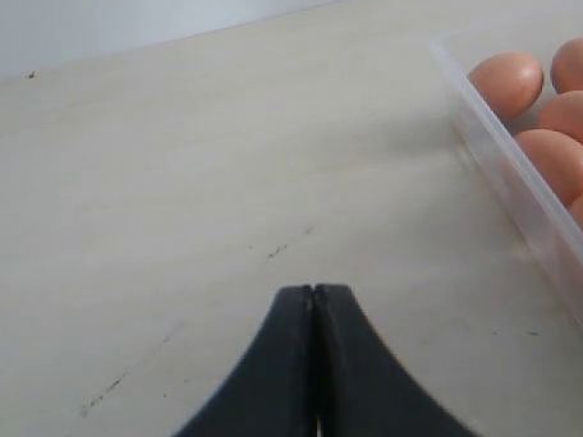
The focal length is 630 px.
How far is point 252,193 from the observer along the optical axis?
411 millimetres

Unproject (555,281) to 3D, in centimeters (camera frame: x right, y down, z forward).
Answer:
(12.9, 3.1, 31.0)

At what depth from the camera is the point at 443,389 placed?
0.283 metres

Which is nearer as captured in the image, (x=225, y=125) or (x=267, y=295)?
(x=267, y=295)

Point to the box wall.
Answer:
[537,219]

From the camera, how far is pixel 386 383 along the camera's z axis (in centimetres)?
8.4

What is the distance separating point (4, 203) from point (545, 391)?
0.376 metres

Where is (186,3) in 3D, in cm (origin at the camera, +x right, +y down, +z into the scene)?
(-10.6, -21.6, 62.0)

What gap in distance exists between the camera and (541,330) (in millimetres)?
294

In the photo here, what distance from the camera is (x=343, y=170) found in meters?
0.410

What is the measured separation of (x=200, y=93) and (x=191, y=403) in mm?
305

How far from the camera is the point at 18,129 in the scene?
546 mm

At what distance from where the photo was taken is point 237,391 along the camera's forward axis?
0.273 feet

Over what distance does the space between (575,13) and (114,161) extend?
353 mm

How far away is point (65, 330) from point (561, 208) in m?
0.261

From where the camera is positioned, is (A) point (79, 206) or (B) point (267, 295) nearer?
(B) point (267, 295)

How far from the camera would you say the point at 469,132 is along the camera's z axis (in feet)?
1.316

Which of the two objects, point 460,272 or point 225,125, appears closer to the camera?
point 460,272
